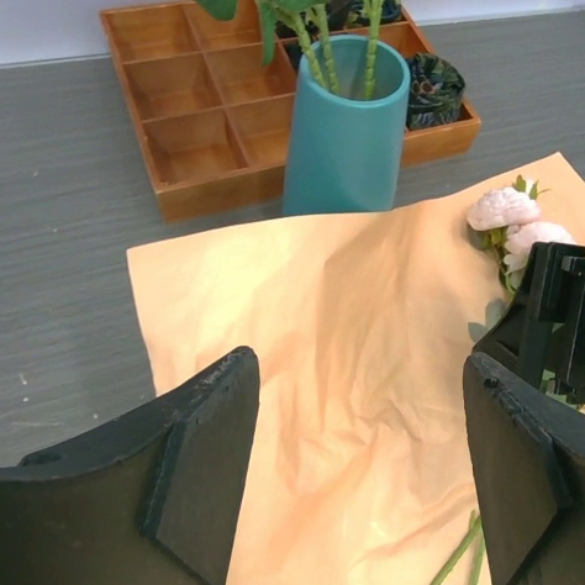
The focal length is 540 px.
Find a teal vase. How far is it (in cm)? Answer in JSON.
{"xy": [347, 128], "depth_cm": 33.5}
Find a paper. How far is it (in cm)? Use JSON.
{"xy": [354, 293], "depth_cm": 42.3}
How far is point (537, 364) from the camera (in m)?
0.34
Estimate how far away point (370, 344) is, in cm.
45.5
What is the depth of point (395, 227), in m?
0.48
